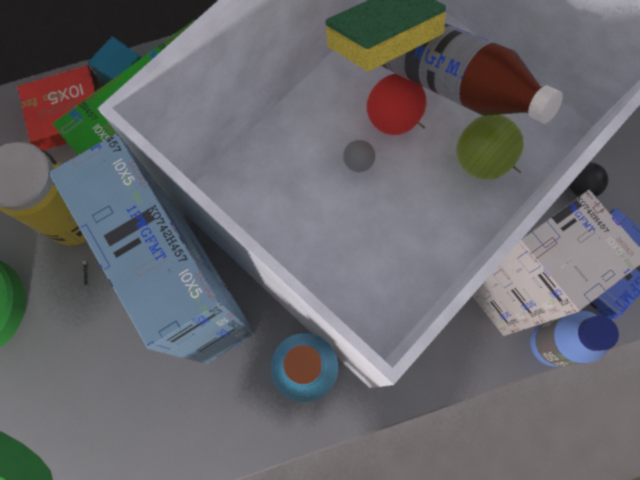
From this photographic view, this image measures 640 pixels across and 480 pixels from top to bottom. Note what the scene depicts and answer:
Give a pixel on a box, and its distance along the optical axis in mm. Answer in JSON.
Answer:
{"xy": [54, 103], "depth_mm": 669}

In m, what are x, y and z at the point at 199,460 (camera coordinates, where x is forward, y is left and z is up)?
(0.598, 0.121, -0.221)

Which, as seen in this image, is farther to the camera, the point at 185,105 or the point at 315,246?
the point at 315,246

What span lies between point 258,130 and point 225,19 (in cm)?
20.3

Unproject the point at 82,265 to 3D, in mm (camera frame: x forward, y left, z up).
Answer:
(649, 259, -28)

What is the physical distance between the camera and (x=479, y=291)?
1.993 ft

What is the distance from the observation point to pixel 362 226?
0.654 m

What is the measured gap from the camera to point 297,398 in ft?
1.649

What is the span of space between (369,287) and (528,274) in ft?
0.647

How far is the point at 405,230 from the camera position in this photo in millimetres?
653

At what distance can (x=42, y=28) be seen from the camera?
863 millimetres

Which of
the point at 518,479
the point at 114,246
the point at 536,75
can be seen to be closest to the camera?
the point at 114,246

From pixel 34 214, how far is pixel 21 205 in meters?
0.021

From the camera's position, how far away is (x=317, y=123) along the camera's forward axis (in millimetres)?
686

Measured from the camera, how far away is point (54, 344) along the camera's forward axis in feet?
2.059

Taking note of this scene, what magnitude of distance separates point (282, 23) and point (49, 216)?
0.286m

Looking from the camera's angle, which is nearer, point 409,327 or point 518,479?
point 409,327

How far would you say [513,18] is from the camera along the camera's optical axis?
646 mm
